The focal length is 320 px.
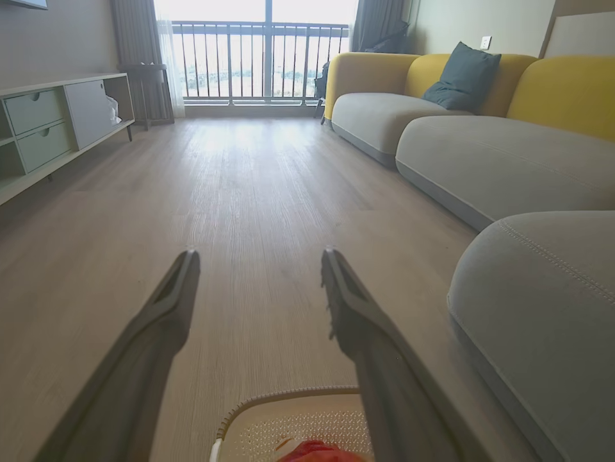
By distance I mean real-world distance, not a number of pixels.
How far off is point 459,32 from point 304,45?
1.52 m

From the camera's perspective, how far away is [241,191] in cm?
150.7

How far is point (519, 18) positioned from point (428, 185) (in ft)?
4.67

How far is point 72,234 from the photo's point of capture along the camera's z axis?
107.2cm

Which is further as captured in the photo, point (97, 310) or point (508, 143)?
point (508, 143)

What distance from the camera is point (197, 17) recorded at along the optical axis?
2944 millimetres

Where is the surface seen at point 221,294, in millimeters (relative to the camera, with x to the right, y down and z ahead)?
(-242, 179, 865)

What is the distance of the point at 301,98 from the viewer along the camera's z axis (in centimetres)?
355.2

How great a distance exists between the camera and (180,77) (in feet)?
9.97

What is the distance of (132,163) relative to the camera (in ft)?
5.89

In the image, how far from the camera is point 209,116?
3238mm

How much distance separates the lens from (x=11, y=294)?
778mm

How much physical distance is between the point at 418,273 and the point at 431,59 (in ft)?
6.19

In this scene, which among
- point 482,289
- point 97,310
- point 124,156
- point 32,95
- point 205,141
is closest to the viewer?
point 482,289

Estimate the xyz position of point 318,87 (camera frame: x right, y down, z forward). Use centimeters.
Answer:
(10.7, -144.0, 314.5)

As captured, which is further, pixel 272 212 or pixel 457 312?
pixel 272 212

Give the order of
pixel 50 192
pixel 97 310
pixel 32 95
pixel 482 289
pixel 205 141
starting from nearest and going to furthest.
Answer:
pixel 482 289
pixel 97 310
pixel 32 95
pixel 50 192
pixel 205 141

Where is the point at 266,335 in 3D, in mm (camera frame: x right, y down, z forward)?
(-99, 251, 755)

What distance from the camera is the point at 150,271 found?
92.9 cm

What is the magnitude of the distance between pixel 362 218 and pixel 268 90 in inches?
105.81

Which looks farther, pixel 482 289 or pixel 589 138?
pixel 589 138

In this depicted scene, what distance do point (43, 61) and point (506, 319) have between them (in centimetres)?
240.8

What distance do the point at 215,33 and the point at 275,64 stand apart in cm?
68.6
